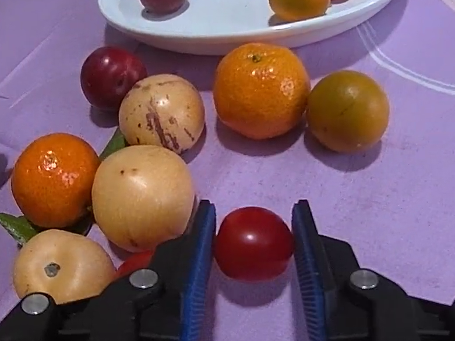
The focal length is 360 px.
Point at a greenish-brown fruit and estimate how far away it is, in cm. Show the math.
Pixel: (348, 110)
Edge pixels: (306, 106), (389, 117)
Size in the image = sqrt((389 - 306)^2 + (117 - 106)^2) = 84 px
Real size: about 3.7 cm
Distance = focal length * real size / size in the image = 360 * 3.7 / 84 = 15.9 cm
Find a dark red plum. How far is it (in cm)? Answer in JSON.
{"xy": [112, 77], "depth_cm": 19.0}
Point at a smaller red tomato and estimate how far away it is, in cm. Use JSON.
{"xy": [253, 242], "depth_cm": 11.0}
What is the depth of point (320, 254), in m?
0.09
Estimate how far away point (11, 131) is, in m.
0.22
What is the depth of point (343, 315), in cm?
6.8
